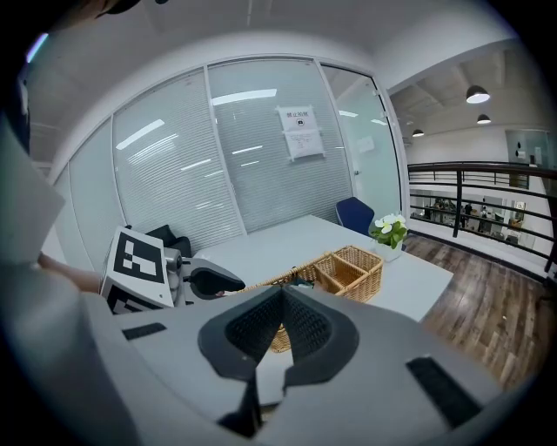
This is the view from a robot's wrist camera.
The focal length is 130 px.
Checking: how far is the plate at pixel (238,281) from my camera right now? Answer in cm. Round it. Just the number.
Not in this picture

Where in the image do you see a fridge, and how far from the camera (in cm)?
Not found

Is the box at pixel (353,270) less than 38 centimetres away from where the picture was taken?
Yes

